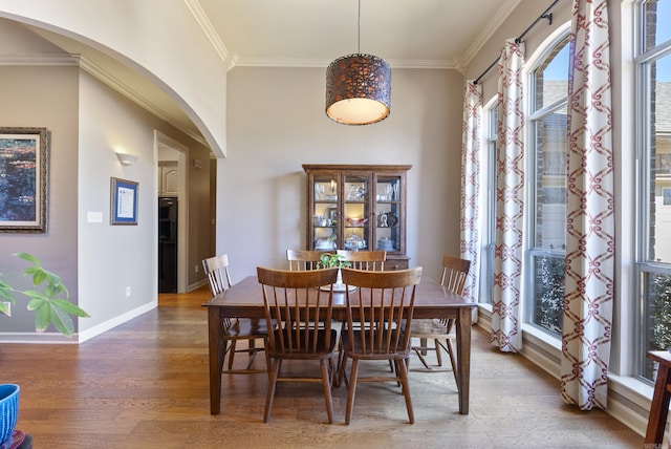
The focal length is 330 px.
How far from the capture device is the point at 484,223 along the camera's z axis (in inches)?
149

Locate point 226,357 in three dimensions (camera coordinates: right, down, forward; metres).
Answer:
(-0.96, 1.18, 2.90)

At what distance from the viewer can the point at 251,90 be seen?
4227 millimetres

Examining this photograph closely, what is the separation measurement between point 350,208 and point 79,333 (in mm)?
3038

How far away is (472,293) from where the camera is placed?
363 cm

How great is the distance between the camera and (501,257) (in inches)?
116

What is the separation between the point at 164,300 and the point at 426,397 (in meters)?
4.13

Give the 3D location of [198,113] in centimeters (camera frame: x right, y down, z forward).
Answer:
(-145, -117, 346)

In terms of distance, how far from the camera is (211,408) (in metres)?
2.01

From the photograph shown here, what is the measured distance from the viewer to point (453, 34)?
143 inches

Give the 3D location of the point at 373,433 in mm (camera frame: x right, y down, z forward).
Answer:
(216, 1181, 1841)

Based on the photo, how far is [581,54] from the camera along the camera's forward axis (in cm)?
209

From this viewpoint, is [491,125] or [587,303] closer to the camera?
[587,303]

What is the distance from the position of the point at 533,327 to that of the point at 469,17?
3.10 m

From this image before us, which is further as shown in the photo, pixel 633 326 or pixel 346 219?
pixel 346 219

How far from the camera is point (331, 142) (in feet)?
13.9

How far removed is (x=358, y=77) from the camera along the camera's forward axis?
205 cm

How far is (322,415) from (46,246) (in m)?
3.06

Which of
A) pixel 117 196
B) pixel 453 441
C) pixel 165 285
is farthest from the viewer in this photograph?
pixel 165 285

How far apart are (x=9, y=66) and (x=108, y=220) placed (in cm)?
165

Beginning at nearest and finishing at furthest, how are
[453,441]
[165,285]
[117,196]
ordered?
[453,441] → [117,196] → [165,285]

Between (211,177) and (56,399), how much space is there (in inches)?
202
